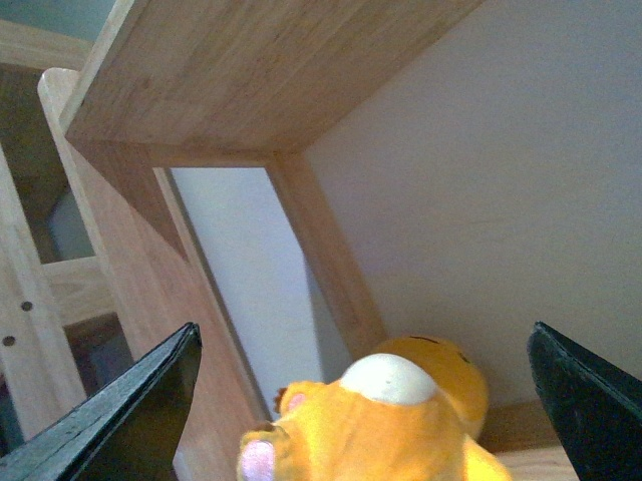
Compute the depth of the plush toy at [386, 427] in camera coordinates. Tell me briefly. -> 23.6 cm or so.
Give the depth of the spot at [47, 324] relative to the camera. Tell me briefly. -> The depth is 47.8 cm.
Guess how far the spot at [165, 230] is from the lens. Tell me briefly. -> It's about 33.7 cm away.
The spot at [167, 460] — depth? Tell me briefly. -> That's 8.3 cm.
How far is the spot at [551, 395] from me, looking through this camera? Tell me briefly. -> 9.2 cm from the camera.
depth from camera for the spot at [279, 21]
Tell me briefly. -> That's 28.9 cm.
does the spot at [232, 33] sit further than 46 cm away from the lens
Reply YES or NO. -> NO
